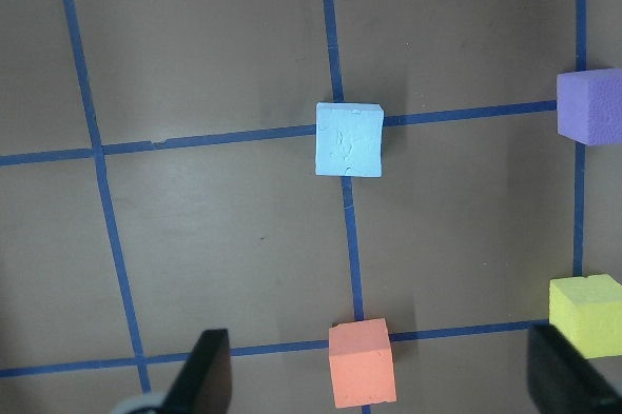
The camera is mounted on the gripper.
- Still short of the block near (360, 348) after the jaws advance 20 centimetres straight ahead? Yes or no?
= yes
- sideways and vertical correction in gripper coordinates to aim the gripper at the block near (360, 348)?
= 0.7 centimetres to the right / 16.1 centimetres down
